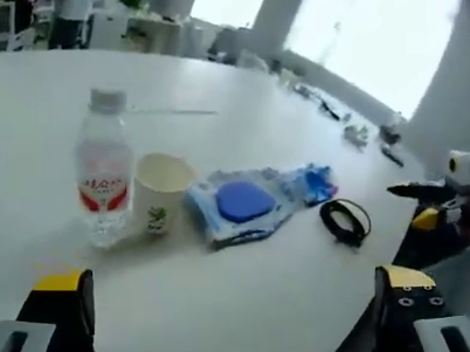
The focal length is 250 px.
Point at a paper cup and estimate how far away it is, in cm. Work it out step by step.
Location: (164, 177)
Opposite edges: (139, 224), (173, 156)
Size in pixels = √((173 - 139)² + (224 - 156)²) = 76 px
Real size ≈ 9.0 cm
Depth = focal length × real size / size in pixels = 250 × 9.0 / 76 = 29.6 cm
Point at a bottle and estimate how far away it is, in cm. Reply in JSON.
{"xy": [102, 150], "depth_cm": 17.9}
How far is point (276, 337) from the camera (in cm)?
22.1
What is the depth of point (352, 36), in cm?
210.7
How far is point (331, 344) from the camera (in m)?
0.22
